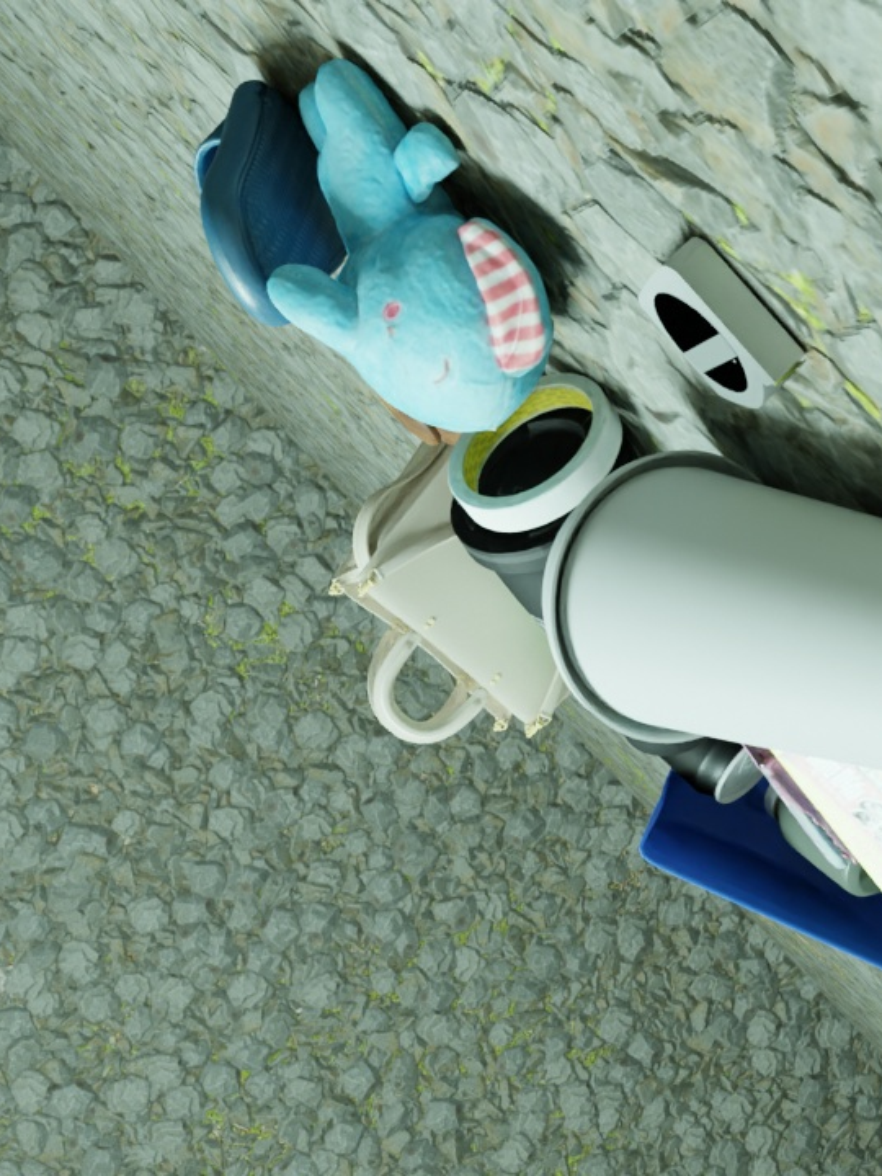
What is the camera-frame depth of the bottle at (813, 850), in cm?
109.6
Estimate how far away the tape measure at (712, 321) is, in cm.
55.0
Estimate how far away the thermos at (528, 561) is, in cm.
86.1
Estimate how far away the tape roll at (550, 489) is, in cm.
77.8
